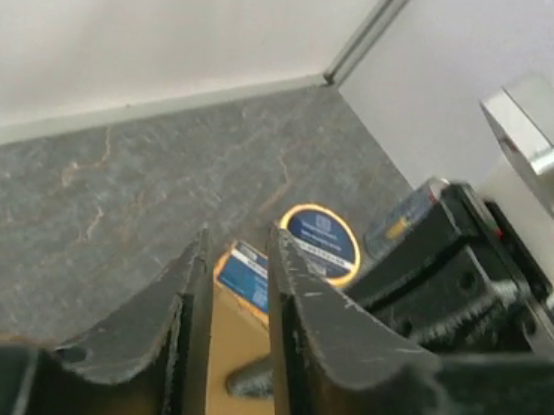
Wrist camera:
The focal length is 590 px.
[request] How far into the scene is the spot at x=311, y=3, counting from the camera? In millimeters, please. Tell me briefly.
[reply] The spot at x=311, y=3 sits 785 millimeters from the camera.
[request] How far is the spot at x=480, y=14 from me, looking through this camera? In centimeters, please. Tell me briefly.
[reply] The spot at x=480, y=14 has a depth from the camera of 81.2 centimeters.
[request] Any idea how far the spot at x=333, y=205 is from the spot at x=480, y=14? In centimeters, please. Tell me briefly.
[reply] distance from the spot at x=333, y=205 to the spot at x=480, y=14 is roughly 33.7 centimeters
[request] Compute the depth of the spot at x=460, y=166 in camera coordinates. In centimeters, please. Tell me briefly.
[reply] In this image, the depth of the spot at x=460, y=166 is roughly 89.1 centimeters.
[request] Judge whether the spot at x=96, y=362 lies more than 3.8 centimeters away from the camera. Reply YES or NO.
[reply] YES.
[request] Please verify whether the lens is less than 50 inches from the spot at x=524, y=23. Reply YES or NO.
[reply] YES.
